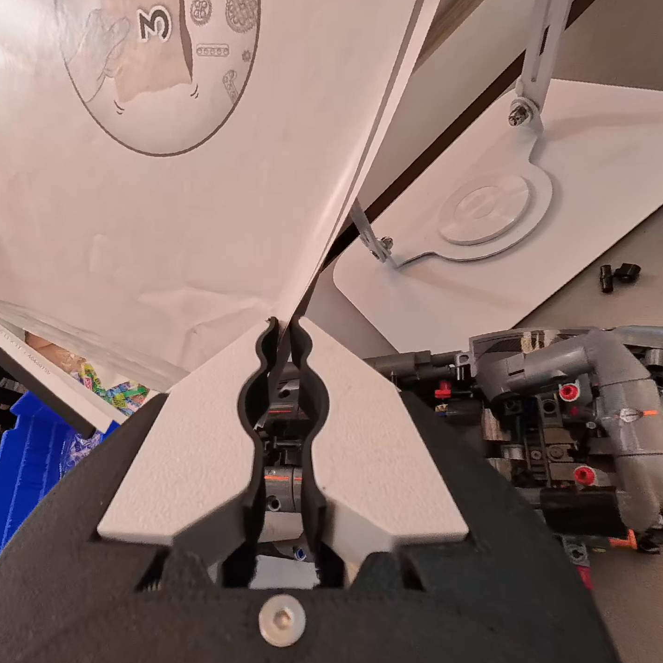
**How far is the desk located at [661, 639] from where the picture was taken? In cm, please. No need to be exact.**
Around 16 cm.

**How far is point [140, 472] from where the picture was taken? In cm, please. No need to be exact.**
Around 7 cm.

**How far is point [165, 257] from where the picture was taken? In cm, please. No need to be exact.**
Around 16 cm.

**How far is point [195, 293] from where the picture was taken? In cm, please. No need to be exact.**
Around 16 cm.

**How far is the instruction booklet located at [128, 213] from where the picture was taken? In cm, please. No need to be exact.**
Around 15 cm.

**How far is point [495, 169] from where the picture was taken? In cm, please. No need to be exact.**
Around 32 cm.

**What depth does the camera see point [288, 460] at? In cm, please. No need to be exact.**
Around 20 cm.

**Where along the depth axis is point [199, 165], counting from the camera? In cm, please. No need to be exact.**
Around 14 cm.

